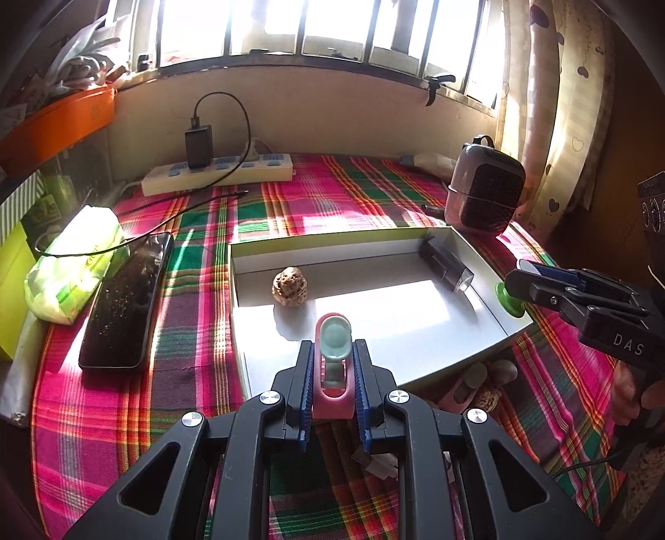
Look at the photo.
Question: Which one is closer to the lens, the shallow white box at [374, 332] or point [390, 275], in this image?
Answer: Comparing the shallow white box at [374, 332] with point [390, 275], the nearer to the camera is the shallow white box at [374, 332].

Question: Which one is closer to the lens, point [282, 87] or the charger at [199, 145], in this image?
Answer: Comparing point [282, 87] with the charger at [199, 145], the nearer to the camera is the charger at [199, 145].

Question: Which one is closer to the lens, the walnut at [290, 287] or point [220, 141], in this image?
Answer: Comparing the walnut at [290, 287] with point [220, 141], the nearer to the camera is the walnut at [290, 287].

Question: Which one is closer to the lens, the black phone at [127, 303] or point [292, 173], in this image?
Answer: Comparing the black phone at [127, 303] with point [292, 173], the nearer to the camera is the black phone at [127, 303].

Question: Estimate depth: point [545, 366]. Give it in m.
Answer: Along the camera's viewing axis, point [545, 366] is 0.188 metres out.

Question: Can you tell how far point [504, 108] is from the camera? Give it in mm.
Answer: Looking through the camera, point [504, 108] is about 387 millimetres away.

